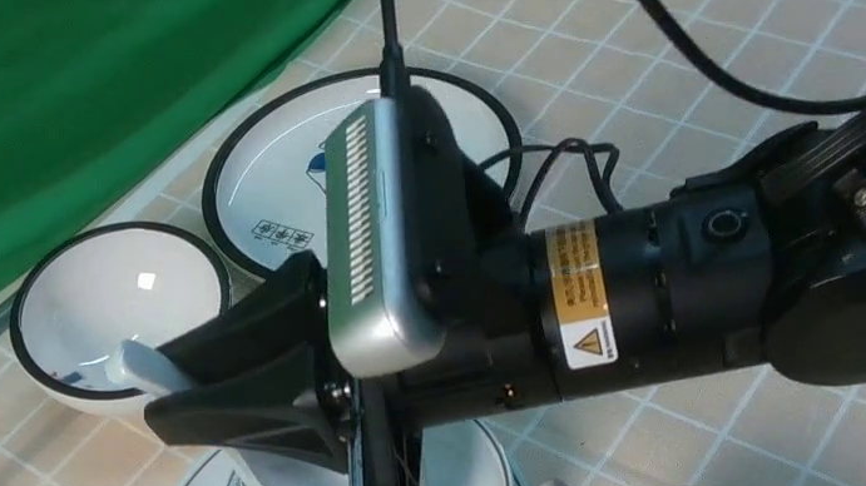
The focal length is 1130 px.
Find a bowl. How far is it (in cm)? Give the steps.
Position in the image: (128, 284)
Endpoints: (45, 390), (179, 229)
Span in pixels = sqrt((179 - 45)^2 + (390 - 229)^2) = 209 px
Real span: about 11.2 cm
Depth = focal length * real span / span in pixels = 1130 * 11.2 / 209 = 60.6 cm
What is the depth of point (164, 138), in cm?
72.9
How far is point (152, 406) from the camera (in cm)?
40.4
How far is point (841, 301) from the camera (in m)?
0.319
